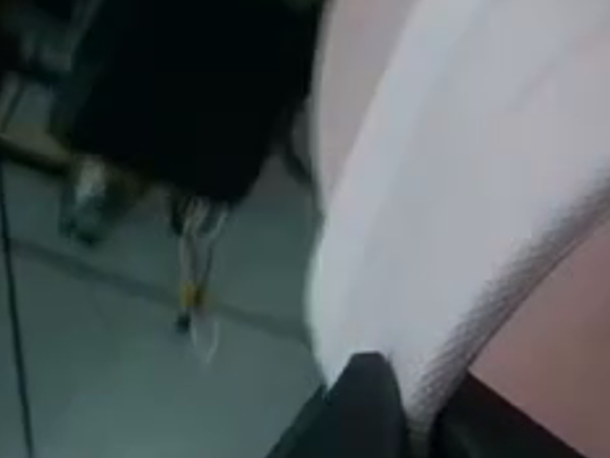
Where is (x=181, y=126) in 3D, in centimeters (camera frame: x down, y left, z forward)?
(-30.3, 36.5, 255.5)

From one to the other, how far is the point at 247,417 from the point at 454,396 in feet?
7.890

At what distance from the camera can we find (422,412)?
9.0 centimetres

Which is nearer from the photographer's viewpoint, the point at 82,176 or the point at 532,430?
the point at 532,430

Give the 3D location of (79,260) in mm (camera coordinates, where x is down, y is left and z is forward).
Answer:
(139, 974, 3703)

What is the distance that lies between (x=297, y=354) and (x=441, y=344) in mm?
2266

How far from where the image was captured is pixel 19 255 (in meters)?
4.263

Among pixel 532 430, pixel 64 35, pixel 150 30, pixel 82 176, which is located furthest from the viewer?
pixel 82 176

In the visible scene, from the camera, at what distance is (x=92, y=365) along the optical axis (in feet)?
10.909

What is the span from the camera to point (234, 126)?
258.2 centimetres

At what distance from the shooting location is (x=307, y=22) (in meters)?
2.493

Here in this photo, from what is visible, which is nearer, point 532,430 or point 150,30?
point 532,430

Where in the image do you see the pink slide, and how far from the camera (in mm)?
(407, 367), 97 mm

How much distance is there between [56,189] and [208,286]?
1576 millimetres

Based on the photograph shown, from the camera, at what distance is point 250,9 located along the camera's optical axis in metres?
2.435

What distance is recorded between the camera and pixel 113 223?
3552 millimetres

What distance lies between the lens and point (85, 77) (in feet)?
8.151

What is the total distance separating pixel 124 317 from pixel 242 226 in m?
0.753
